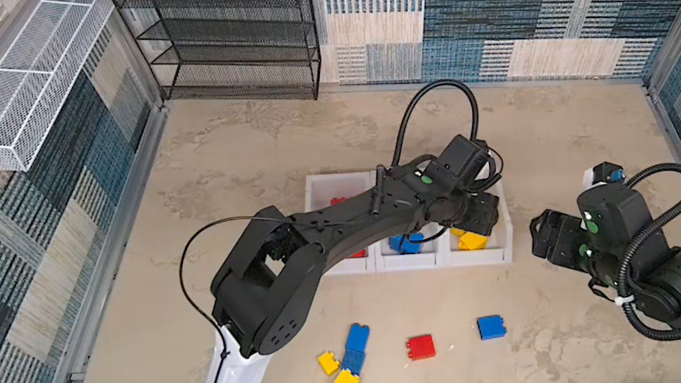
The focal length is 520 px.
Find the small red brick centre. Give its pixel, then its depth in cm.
(418, 347), 85.0 cm
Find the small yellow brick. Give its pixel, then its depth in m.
(328, 363), 0.831 m
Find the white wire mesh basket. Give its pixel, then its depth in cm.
(7, 119), 71.8 cm
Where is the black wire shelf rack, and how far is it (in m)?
(207, 20), 1.116 m
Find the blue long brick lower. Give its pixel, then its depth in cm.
(358, 335), 86.3 cm
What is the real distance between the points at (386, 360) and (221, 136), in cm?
59.5
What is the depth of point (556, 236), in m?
0.68
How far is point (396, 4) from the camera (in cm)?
109.7
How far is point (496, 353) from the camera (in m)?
0.85
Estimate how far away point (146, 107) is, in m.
1.25
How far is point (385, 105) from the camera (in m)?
1.20
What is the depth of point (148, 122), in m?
1.23
